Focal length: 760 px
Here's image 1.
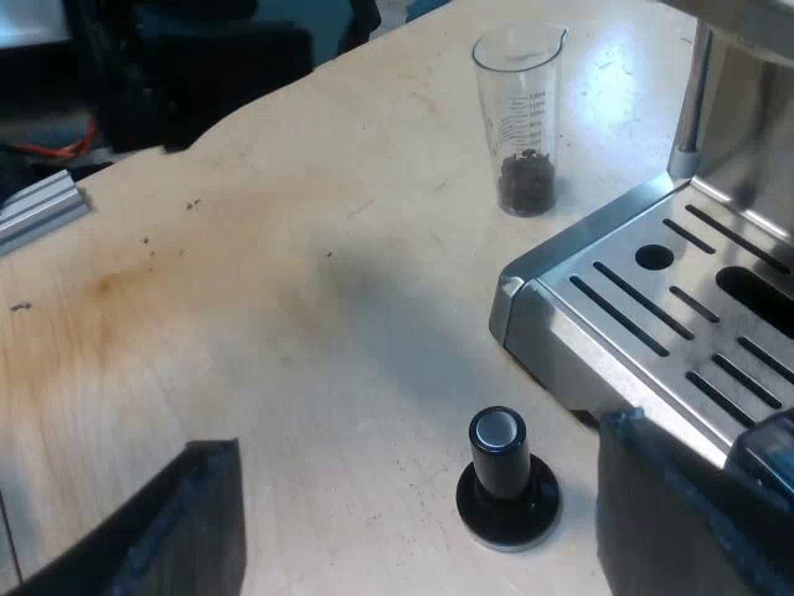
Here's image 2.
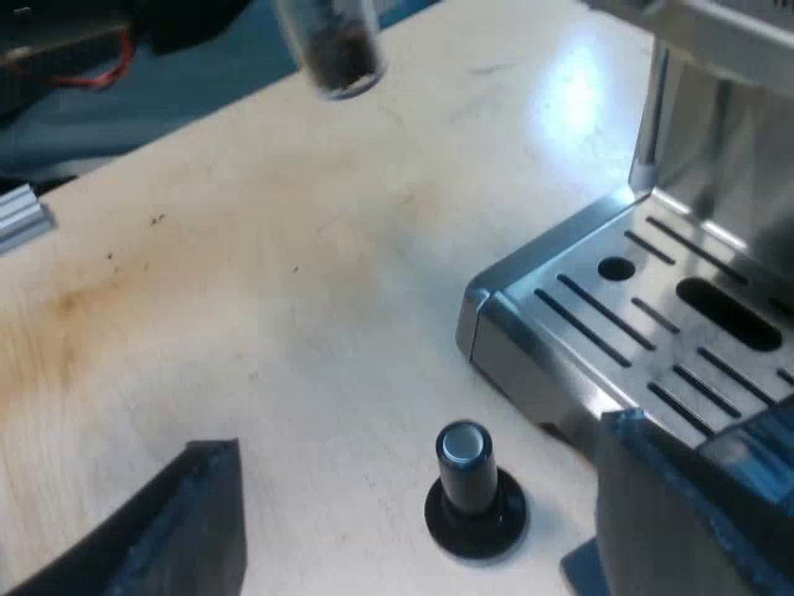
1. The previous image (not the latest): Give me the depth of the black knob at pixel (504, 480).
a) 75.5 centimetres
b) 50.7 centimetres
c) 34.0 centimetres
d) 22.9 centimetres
c
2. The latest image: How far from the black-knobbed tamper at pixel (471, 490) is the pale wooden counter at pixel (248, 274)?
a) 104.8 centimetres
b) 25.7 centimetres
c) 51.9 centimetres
b
